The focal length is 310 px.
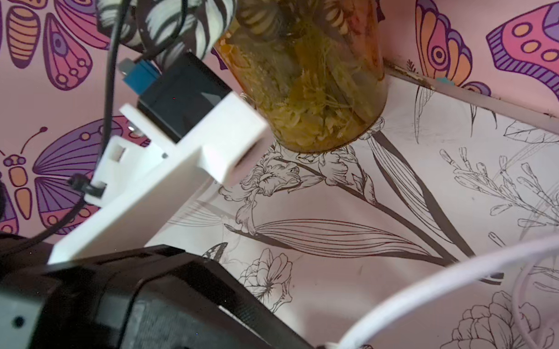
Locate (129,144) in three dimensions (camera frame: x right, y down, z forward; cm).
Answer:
(-6.1, -1.1, 14.2)

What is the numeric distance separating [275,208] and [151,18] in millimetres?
184

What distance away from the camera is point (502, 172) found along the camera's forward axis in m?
0.224

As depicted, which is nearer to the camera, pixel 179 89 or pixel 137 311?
pixel 137 311

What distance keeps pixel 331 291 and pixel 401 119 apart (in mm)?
179

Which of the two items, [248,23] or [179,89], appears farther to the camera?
[248,23]

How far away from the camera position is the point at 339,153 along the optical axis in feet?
1.036

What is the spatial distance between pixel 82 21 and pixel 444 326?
1.443ft

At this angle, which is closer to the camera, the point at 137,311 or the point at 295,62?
the point at 137,311

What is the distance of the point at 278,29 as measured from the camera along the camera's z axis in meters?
0.245

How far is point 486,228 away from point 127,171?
0.227 meters

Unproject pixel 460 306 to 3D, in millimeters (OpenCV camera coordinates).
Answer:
(121, 82, 185)

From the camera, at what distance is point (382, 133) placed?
1.002 feet

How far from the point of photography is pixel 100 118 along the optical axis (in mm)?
424

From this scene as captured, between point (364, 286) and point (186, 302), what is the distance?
0.502 feet

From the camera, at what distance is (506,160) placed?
229 mm

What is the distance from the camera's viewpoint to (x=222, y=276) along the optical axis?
0.507 ft

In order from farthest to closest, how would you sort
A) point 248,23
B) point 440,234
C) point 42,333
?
point 248,23, point 440,234, point 42,333

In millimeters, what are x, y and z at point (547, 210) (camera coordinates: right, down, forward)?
(193, 24, 192)

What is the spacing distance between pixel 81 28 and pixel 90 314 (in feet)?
1.189

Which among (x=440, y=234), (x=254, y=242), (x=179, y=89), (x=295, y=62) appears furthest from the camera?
(x=254, y=242)

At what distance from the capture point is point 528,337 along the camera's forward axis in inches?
6.20

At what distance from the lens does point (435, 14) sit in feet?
0.979
